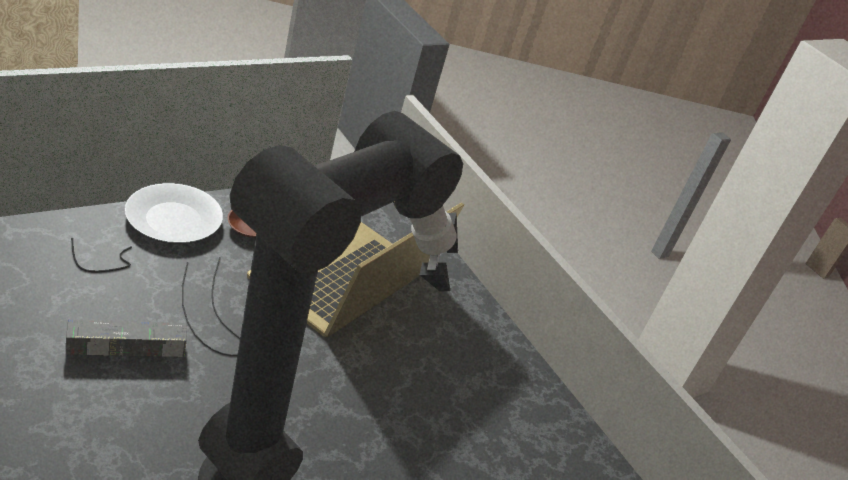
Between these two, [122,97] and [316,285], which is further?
[122,97]

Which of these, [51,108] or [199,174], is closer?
[51,108]

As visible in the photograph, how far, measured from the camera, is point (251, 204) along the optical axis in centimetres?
101.0

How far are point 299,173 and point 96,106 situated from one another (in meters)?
1.153

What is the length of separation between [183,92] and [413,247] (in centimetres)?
74.2

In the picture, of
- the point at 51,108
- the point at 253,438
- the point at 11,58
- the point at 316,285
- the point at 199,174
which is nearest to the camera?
the point at 253,438

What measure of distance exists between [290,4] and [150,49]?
0.975 meters

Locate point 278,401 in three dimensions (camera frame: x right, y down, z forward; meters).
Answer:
(-0.192, 0.213, 1.197)

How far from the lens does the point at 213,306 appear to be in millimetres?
1650

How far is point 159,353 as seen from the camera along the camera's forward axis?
1.526 meters

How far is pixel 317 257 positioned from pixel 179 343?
1.943ft

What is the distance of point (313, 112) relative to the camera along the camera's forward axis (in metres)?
2.306

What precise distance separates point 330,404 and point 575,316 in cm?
47.5

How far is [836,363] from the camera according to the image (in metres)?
3.591

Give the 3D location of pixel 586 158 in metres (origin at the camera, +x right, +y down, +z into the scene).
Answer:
(0.783, -0.393, 4.382)

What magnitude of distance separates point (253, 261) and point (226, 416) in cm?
32.0

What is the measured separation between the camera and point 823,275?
405.1 cm

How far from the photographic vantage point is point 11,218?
1702mm

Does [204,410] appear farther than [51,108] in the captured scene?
No

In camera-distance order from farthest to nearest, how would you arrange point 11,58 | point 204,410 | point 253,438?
point 11,58, point 204,410, point 253,438

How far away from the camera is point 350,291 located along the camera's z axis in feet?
5.168

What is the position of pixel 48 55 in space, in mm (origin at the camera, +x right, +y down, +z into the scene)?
(-1299, -638, 3146)

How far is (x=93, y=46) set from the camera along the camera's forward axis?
4.064m
